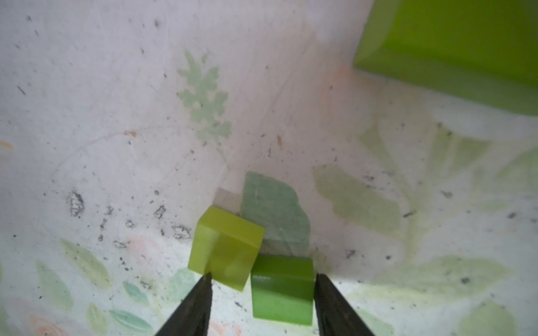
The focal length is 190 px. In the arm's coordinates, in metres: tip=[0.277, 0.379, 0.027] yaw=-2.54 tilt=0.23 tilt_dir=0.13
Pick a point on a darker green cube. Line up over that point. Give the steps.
Darker green cube: at (282, 287)
Where the gripper would land: (261, 285)
Error right in the image ~ 0.010 m
Error up in the image ~ 0.004 m
Image right, in the arm's axes = (cos(yaw), sin(yaw)) = (cos(-2.54), sin(-2.54)) = (-0.824, -0.566)
Image up, in the arm's axes = (-sin(yaw), cos(yaw)) = (0.566, -0.824)
Move = error right * image right + error up * image up = 0.010 * (-0.824, -0.566) + 0.004 * (0.566, -0.824) = (-0.006, -0.009) m
Goal = tip + move = (0.277, 0.379) + (-0.006, -0.009) = (0.271, 0.370) m
Distance to move = sqrt((-0.006)**2 + (-0.009)**2) = 0.011 m
Already lined up (within 0.02 m)? 0.011 < 0.02, so yes
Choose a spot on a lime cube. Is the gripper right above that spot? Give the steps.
Lime cube: at (227, 247)
Where the gripper would land: (261, 285)
Error right in the image ~ -0.016 m
Error up in the image ~ 0.023 m
Image right, in the arm's axes = (cos(yaw), sin(yaw)) = (cos(-2.54), sin(-2.54)) = (-0.824, -0.566)
Image up, in the arm's axes = (-sin(yaw), cos(yaw)) = (0.566, -0.824)
Move = error right * image right + error up * image up = -0.016 * (-0.824, -0.566) + 0.023 * (0.566, -0.824) = (0.026, -0.010) m
Goal = tip + move = (0.277, 0.379) + (0.026, -0.010) = (0.303, 0.369) m
Distance to move = sqrt(0.026**2 + (-0.010)**2) = 0.028 m
Lined up (within 0.02 m)? 0.028 >= 0.02, so no
